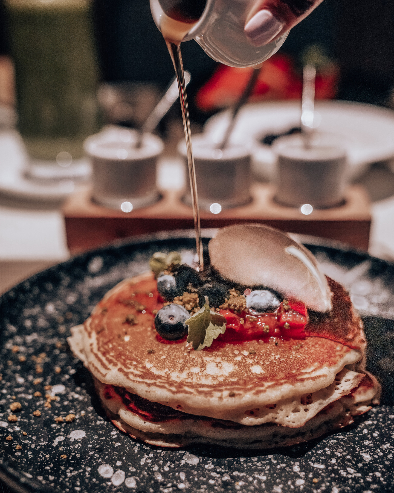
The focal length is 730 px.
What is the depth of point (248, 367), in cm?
35.5
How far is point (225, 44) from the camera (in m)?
0.336
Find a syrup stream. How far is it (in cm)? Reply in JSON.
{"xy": [187, 136], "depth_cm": 35.7}
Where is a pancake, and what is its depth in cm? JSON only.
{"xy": [225, 367], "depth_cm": 35.7}
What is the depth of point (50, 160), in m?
0.611
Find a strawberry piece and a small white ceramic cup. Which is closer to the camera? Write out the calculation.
Strawberry piece: pixel (292, 318), depth ≈ 36.6 cm
Small white ceramic cup: pixel (124, 168), depth ≈ 49.1 cm
Depths: 36.6 < 49.1
Closer: strawberry piece
